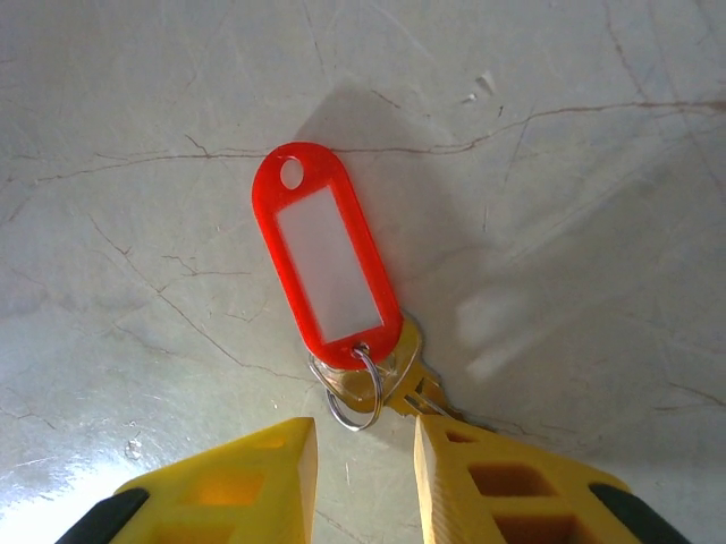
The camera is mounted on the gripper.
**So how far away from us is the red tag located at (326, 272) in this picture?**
9.6cm

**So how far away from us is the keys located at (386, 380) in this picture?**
9.4cm

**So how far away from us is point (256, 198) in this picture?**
9.7cm

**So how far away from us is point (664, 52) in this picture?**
6.6cm

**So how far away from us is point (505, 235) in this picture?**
8.0cm

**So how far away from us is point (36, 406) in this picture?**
15.1cm

